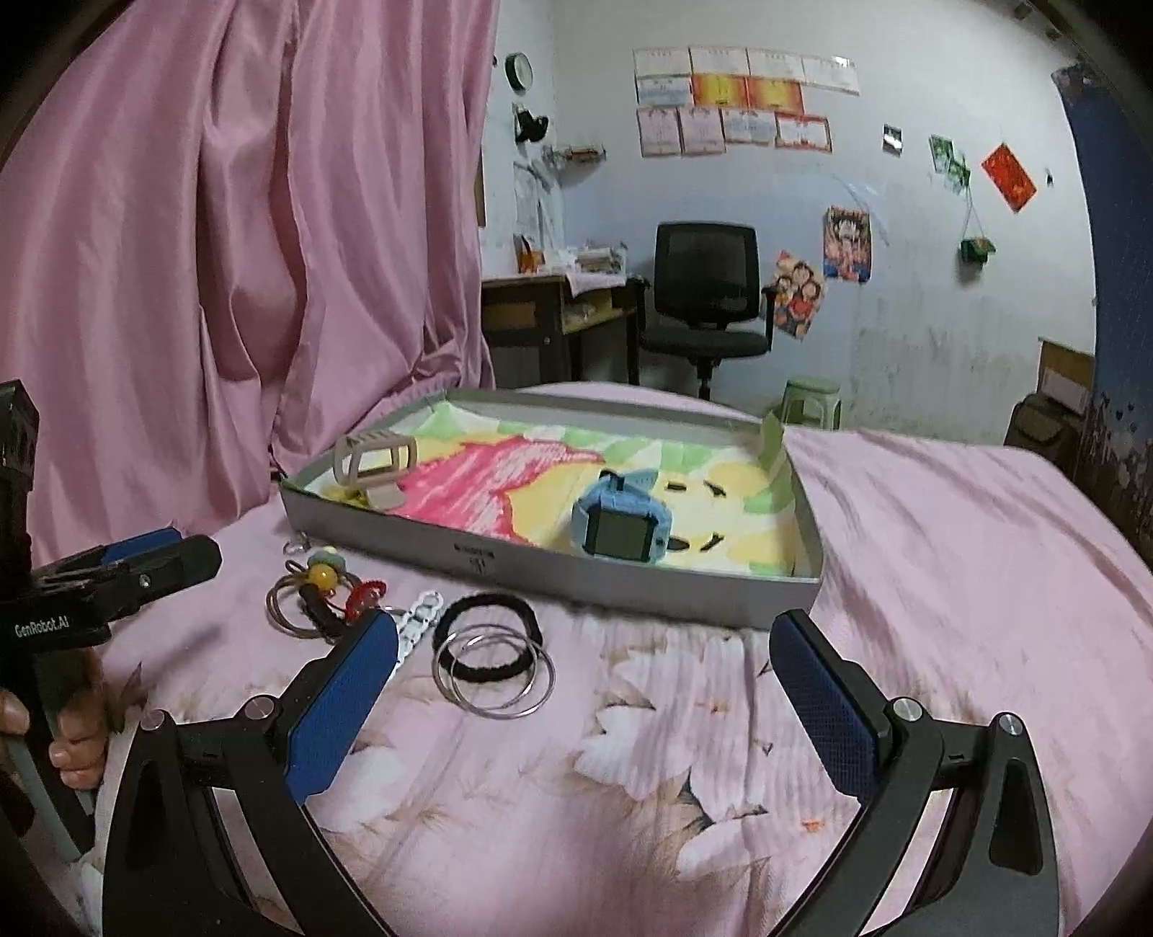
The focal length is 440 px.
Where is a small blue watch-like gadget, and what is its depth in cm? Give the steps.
Position in the image: (618, 522)
Edges: (572, 508), (671, 519)
Size in the image = √((671 − 572)² + (519 − 508)²) = 100 px
True size ≈ 5.4 cm
Depth = focal length × true size / size in the image = 440 × 5.4 / 100 = 23.8 cm
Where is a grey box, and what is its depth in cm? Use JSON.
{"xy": [726, 600], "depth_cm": 20.1}
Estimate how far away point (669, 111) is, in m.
1.528
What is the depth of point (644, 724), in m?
0.160
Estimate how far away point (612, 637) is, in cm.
20.5
